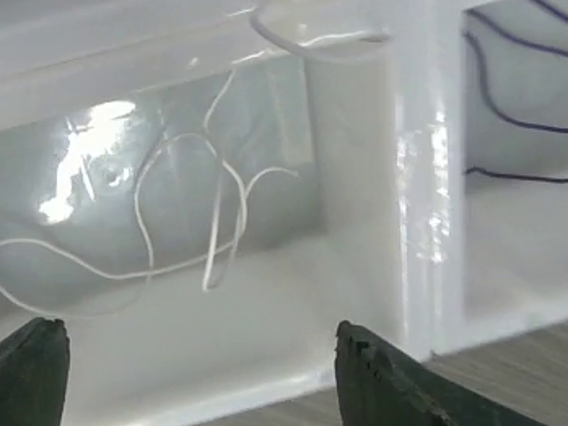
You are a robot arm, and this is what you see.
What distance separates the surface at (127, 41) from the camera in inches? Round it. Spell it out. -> six inches
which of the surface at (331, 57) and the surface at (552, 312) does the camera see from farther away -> the surface at (552, 312)
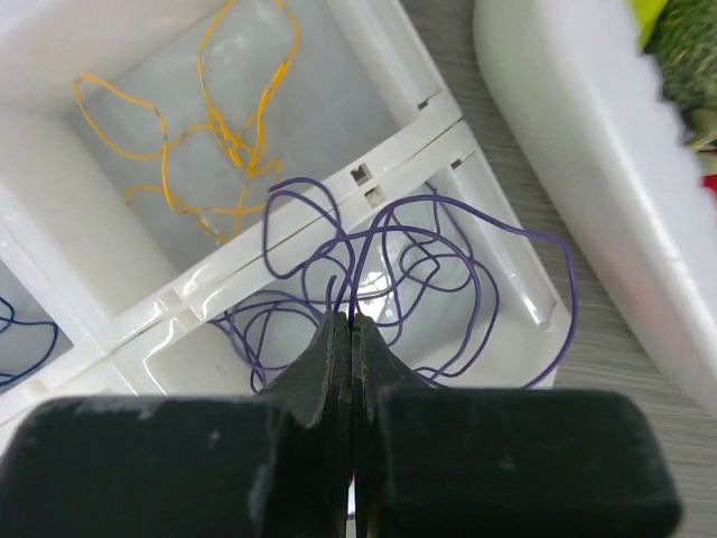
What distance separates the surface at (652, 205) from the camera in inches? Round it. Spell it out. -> four inches
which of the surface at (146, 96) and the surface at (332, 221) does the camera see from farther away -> the surface at (146, 96)
